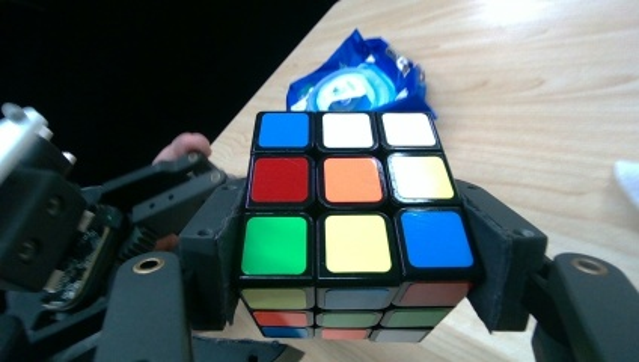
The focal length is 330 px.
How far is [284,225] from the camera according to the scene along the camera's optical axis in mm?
81

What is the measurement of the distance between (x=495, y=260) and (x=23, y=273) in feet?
0.489

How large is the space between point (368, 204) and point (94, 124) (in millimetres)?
883

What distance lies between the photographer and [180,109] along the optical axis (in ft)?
2.948

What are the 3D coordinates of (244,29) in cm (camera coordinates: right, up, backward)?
(-23.1, 47.5, -102.6)

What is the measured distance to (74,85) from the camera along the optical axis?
0.738m

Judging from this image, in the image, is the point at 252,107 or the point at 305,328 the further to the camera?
the point at 252,107

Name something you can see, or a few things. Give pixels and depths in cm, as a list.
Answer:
- cube [350, 204]: 8.4 cm

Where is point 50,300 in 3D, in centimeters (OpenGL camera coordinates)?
(-10.7, -4.8, -13.0)

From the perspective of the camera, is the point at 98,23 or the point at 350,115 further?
the point at 98,23

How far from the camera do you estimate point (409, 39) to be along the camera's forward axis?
1.286 feet

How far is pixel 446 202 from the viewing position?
8.4 cm

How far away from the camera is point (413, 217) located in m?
0.082

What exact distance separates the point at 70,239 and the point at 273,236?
4.30 inches

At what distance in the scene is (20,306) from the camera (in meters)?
0.137

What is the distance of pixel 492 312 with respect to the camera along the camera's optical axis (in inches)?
2.83

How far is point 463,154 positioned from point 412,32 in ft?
0.728

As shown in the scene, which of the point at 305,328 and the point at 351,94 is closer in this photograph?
the point at 305,328
